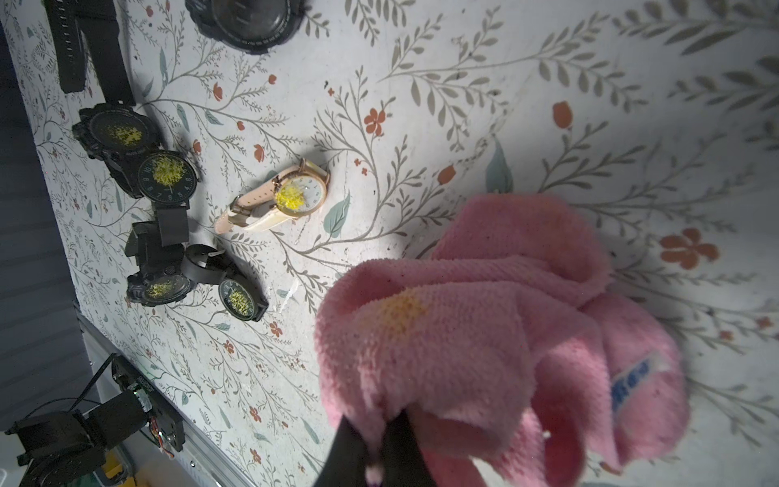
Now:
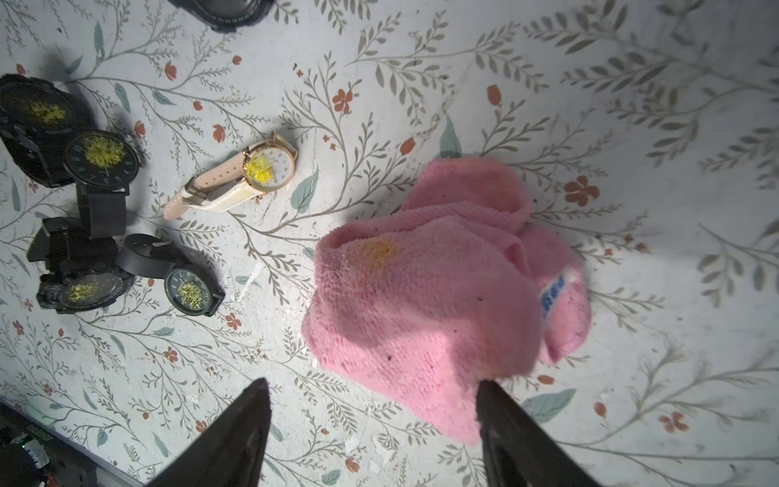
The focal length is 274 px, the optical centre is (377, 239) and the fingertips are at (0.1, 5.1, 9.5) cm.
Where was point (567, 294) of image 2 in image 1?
[652, 385]
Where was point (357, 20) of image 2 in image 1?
[391, 27]
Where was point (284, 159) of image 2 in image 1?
[314, 185]
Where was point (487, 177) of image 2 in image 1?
[546, 221]
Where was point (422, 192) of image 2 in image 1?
[461, 233]
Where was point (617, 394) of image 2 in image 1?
out of view
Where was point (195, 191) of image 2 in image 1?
[239, 210]
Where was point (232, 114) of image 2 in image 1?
[269, 134]
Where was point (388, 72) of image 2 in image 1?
[426, 88]
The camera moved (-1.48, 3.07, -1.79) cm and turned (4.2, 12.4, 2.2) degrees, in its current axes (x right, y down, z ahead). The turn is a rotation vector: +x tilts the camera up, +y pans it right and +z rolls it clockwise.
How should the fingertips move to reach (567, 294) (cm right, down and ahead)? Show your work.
Same point in image 1: (652, 385)
Lens distortion: small
With the camera's turn undone = (652, 385) rotated by (-4.2, -12.4, -2.2) degrees = (565, 376)
Shift in y = 376 - 294 = 82 px
Pixels from centre = 376 - 239 = 137 px
Depth = (focal length * move down - pixels from centre * move ahead) / shift = (274 * 3.07 - 137 * (-1.79)) / 82 = (841.18 - (-245.23)) / 82 = 1086.41 / 82 = 13.2 cm
Right of the camera ≈ 9.2 cm
Down from the camera ≈ 2.5 cm
Offset = (right, down, depth) - fingertips = (9.2, 2.5, 13.2) - (0.1, 5.1, 9.5) = (9.1, -2.6, 3.7) cm
Between the fingers? no
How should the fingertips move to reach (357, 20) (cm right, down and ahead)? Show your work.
Same point in image 1: (391, 27)
Lens distortion: small
With the camera's turn undone = (391, 27) rotated by (-4.2, -12.4, -2.2) degrees = (325, 55)
Shift in y = 55 - 20 = 35 px
Pixels from centre = 55 - 239 = -184 px
Depth = (focal length * move down - pixels from centre * move ahead) / shift = (274 * 3.07 - (-184) * (-1.79)) / 35 = (841.18 - 329.36) / 35 = 511.82 / 35 = 14.6 cm
Right of the camera ≈ -1.1 cm
Down from the camera ≈ -10.9 cm
Offset = (right, down, depth) - fingertips = (-1.1, -10.9, 14.6) - (0.1, 5.1, 9.5) = (-1.2, -16.0, 5.1) cm
Between the fingers? no
